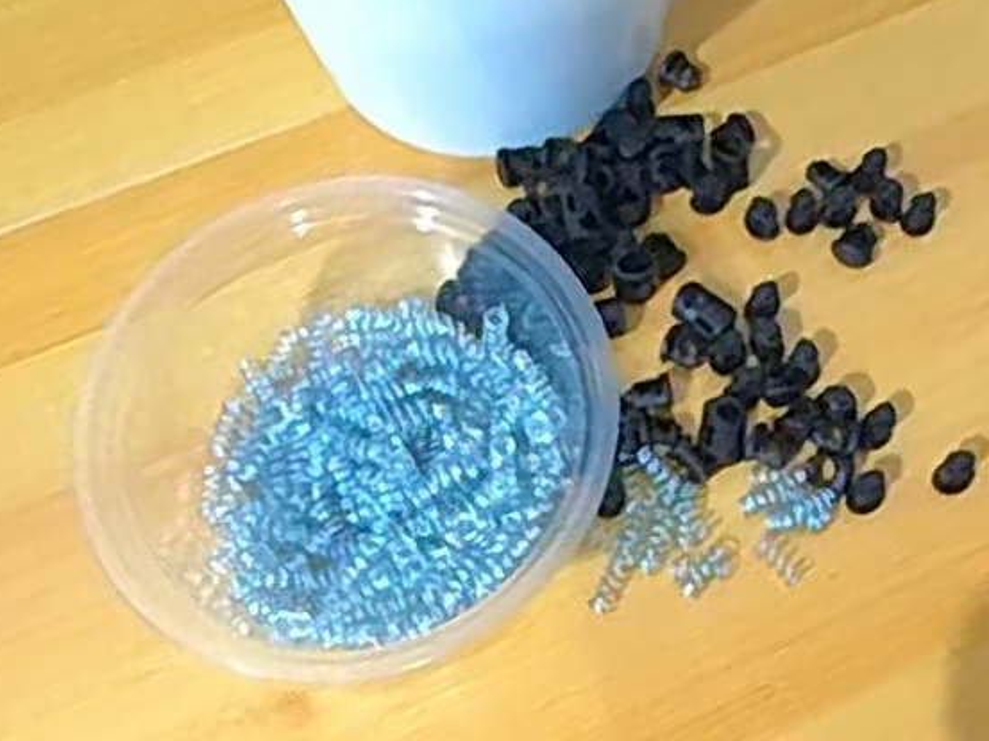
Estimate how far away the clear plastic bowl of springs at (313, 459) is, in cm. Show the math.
Edge pixels: (74, 428), (618, 428)
Physical size ≈ 14.8 cm
Size in the image = 618 − 74 = 544 px
Focal length ≈ 1250 px
Depth = focal length × physical size / size in the image = 1250 × 14.8 / 544 = 34.0 cm
